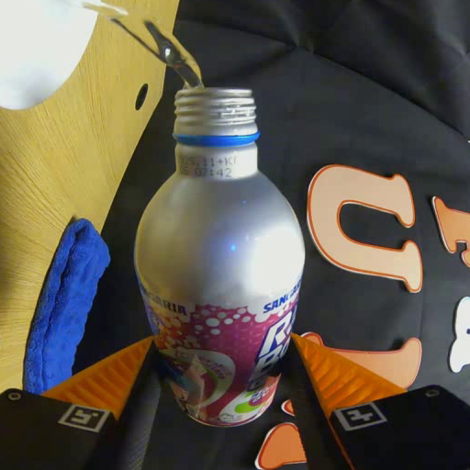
Question: Determine the physical width of the bottle located at [219, 233].
Answer: Approximately 5.2 cm

Question: From this vantage point, how far off is the bottle located at [219, 233]?
Answer: Approximately 7.7 cm

